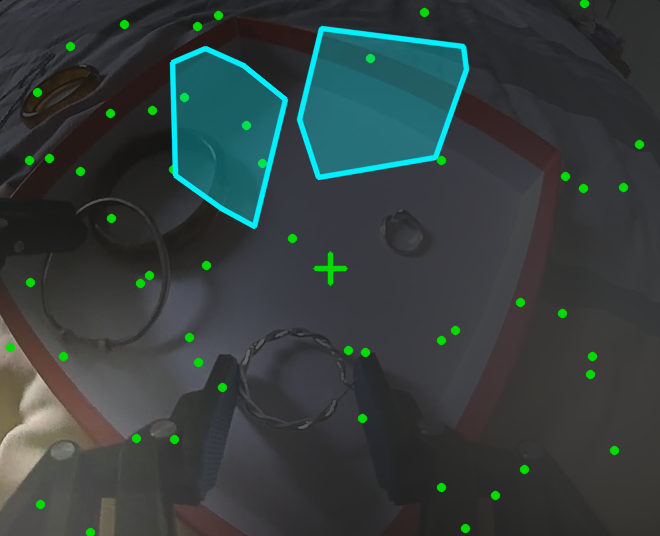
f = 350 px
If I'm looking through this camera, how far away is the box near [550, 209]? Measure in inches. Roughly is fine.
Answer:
5 in
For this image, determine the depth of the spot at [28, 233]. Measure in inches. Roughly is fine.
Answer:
4 in
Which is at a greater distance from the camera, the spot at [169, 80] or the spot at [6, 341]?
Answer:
the spot at [169, 80]
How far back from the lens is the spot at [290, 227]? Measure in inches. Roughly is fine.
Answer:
6 in
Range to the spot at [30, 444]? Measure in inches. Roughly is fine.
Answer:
3 in
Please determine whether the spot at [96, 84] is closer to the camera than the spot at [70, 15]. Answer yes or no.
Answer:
yes
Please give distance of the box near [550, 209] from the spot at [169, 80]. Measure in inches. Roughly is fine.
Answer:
8 in
